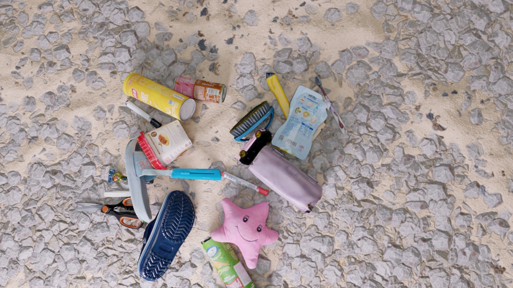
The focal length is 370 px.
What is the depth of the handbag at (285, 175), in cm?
98.3
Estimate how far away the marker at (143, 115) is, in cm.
110.2
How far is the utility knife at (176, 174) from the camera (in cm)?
102.6
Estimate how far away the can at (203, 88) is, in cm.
106.7
